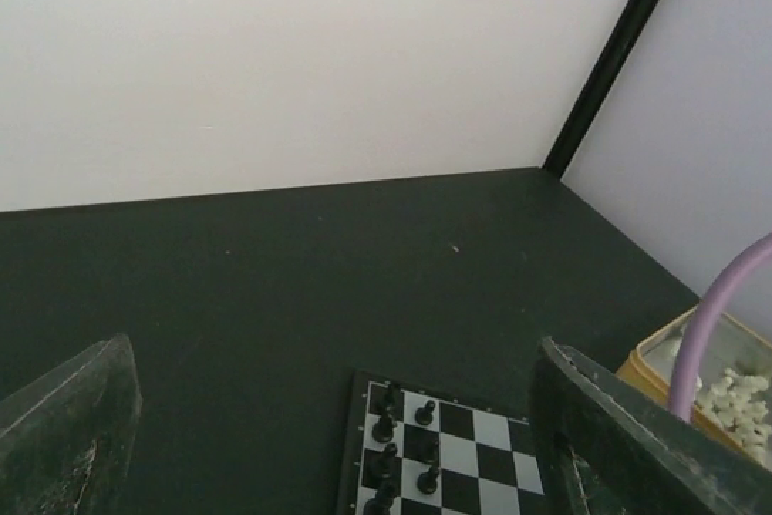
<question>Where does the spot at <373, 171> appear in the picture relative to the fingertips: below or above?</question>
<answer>above</answer>
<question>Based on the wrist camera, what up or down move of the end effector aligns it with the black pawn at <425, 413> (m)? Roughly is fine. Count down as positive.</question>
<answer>0.31</answer>
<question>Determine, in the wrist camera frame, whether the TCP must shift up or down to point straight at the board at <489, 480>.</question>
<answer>down</answer>
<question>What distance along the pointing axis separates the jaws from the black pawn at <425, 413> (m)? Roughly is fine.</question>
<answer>0.27</answer>
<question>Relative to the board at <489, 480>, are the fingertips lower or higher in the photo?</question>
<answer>higher</answer>
